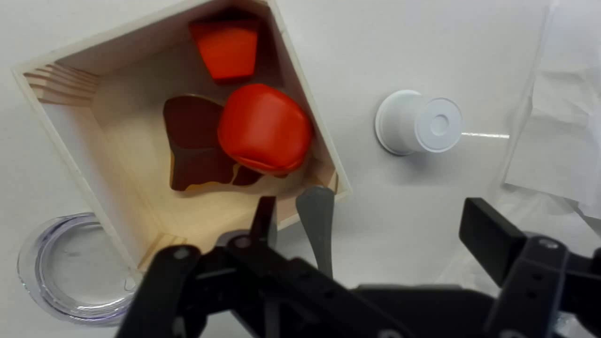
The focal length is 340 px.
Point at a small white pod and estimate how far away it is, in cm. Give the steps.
Pixel: (437, 125)
Edge pixels: (375, 124), (462, 120)
Span in the image = √((462 − 375)² + (124 − 120)²) = 87 px
Physical span ≈ 6.1 cm
Distance = focal length × physical span / span in the image = 340 × 6.1 / 87 = 23.8 cm
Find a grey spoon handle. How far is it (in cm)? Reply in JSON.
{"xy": [317, 216], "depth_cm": 17.6}
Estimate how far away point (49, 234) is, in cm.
22.2
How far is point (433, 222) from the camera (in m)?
0.291
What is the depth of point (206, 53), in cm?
19.5
